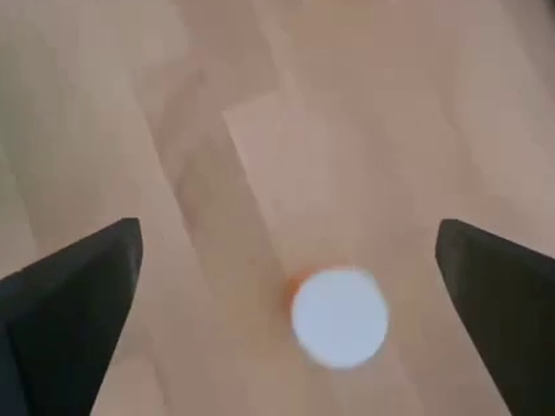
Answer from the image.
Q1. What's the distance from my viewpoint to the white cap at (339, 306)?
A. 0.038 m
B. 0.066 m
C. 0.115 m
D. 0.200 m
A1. D. 0.200 m

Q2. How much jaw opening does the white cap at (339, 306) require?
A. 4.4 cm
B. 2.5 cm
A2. A. 4.4 cm

